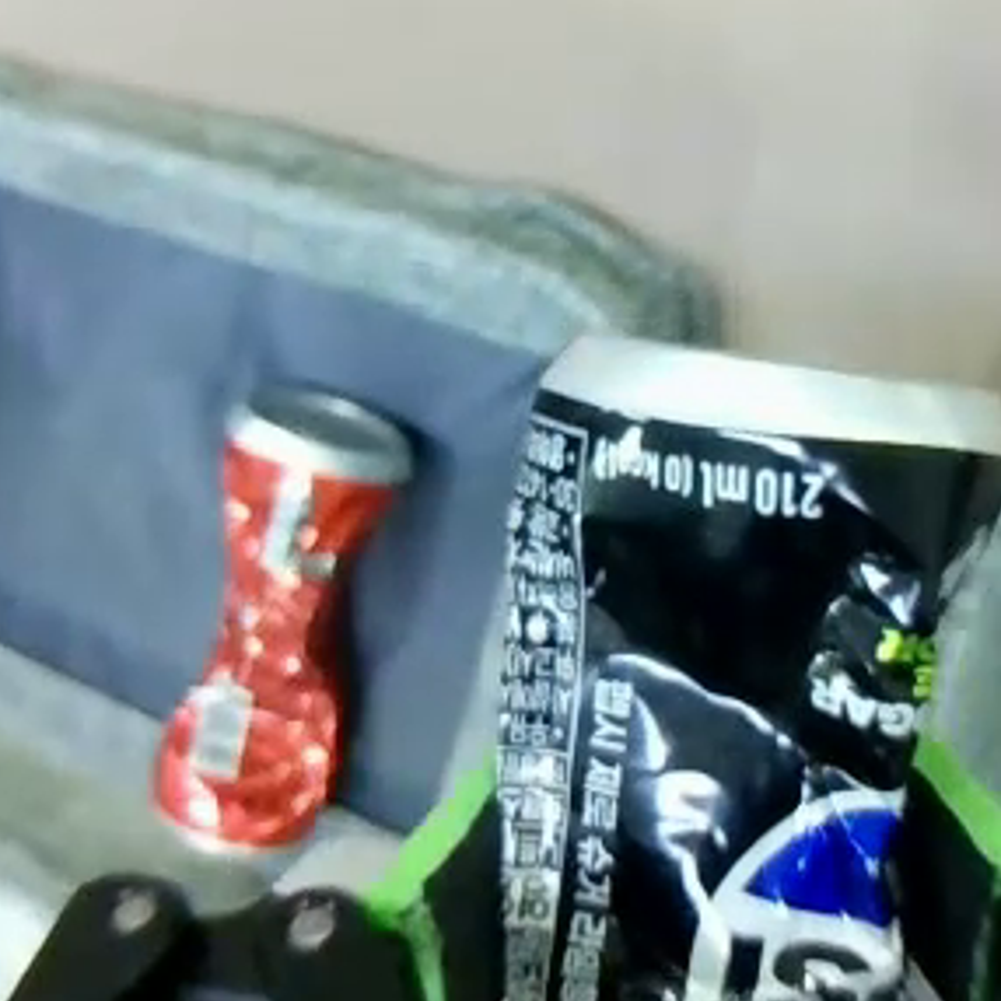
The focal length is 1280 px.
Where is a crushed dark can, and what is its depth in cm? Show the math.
Position in the image: (743, 537)
Edges: (501, 743), (901, 791)
Span in pixels = sqrt((901 - 501)**2 + (791 - 743)**2) = 403 px
Physical span ~ 3.6 cm
Distance from the camera = focal length * physical span / span in pixels = 1280 * 3.6 / 403 = 11.4 cm
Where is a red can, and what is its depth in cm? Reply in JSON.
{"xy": [316, 467], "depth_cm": 30.8}
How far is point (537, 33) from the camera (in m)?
0.329
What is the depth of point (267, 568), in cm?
31.0
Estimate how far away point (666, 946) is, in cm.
11.2
